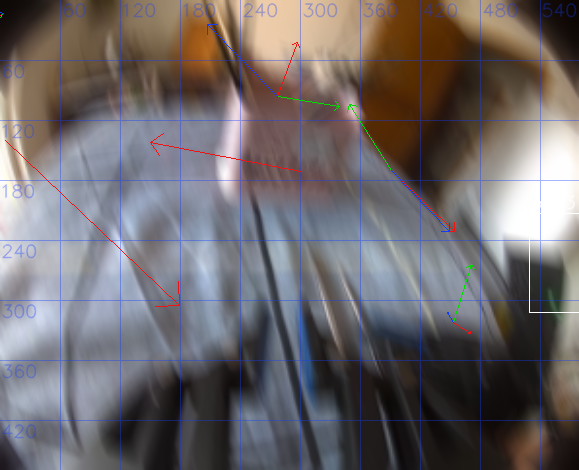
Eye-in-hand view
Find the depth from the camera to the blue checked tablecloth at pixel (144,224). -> 6.9 in
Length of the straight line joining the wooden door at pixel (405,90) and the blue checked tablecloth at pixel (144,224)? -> 69.2 in
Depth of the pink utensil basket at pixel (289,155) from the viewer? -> 8.9 in
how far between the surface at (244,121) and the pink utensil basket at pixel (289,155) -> 2.5 in
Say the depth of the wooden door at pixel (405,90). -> 43.3 in
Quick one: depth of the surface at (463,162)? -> 104.3 in
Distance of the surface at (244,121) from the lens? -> 7.2 in
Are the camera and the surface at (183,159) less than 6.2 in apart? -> No
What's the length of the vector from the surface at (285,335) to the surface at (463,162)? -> 166.4 in
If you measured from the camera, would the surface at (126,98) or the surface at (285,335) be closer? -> The surface at (285,335)
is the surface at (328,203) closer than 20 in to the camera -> Yes
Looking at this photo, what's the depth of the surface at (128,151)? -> 9.5 in
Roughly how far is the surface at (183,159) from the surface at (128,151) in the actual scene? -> 3.8 in
